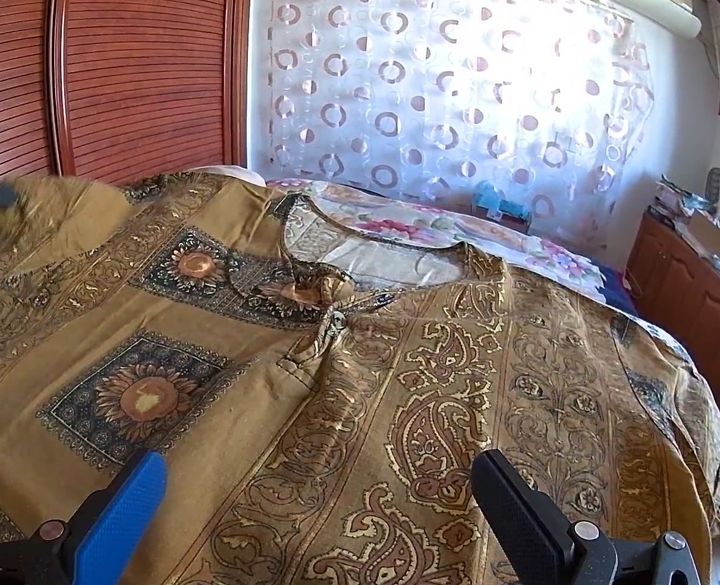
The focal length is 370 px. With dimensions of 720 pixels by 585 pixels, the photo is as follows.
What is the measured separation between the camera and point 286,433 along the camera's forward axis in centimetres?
17.8

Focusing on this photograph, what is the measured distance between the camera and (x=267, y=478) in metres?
0.15

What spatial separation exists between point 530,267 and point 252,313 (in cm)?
105.9

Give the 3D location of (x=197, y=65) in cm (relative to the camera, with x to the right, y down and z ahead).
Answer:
(-49.0, -76.7, 95.0)

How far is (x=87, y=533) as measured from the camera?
49mm

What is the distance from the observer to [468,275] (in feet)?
1.17

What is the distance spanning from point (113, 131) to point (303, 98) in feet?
4.79

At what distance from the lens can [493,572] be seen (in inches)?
4.50

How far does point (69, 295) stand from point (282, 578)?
0.932 feet

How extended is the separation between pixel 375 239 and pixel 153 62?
92.0 cm

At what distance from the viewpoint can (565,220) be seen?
5.958 ft

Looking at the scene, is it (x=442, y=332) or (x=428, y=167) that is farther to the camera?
(x=428, y=167)

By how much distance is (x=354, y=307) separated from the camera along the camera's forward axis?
0.923ft

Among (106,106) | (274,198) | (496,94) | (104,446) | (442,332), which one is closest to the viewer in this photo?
(104,446)

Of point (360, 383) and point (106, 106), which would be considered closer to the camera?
point (360, 383)

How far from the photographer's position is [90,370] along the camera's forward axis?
7.44 inches

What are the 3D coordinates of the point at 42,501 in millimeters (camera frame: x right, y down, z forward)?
(-155, 97, 107)

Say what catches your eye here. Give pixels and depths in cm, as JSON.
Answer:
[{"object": "ribbed red-brown wardrobe door", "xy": [144, 56], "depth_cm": 73.3}, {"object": "neckline", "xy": [370, 252], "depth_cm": 37.0}, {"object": "floral sheet", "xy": [548, 252], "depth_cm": 124.0}]
